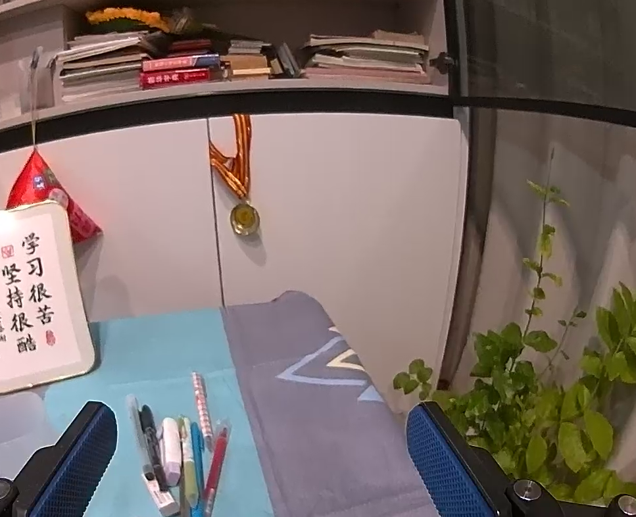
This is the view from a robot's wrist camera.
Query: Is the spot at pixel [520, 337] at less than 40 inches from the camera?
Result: Yes
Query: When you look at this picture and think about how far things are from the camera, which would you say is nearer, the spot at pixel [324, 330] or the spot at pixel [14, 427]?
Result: The spot at pixel [14, 427]
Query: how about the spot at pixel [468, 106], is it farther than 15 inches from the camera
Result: Yes
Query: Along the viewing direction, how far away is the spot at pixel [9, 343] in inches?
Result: Approximately 16.1 inches
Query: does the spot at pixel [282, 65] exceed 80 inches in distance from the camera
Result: No
